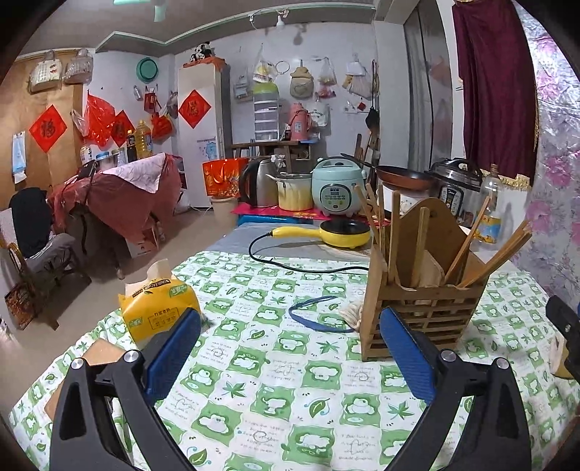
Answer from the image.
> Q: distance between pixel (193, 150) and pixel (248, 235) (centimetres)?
199.7
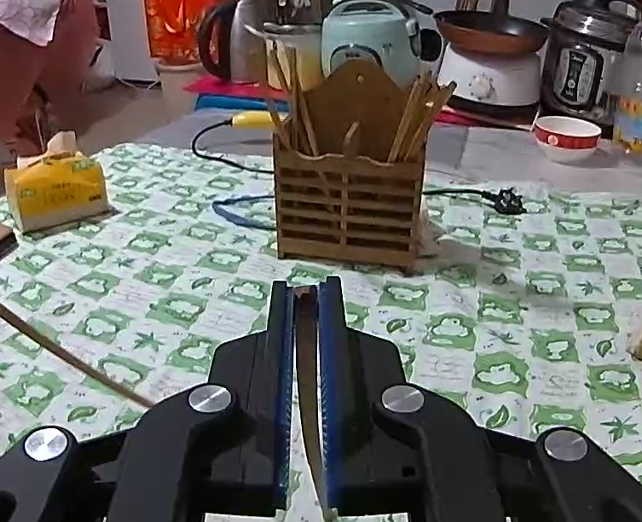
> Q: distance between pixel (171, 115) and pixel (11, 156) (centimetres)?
75.5
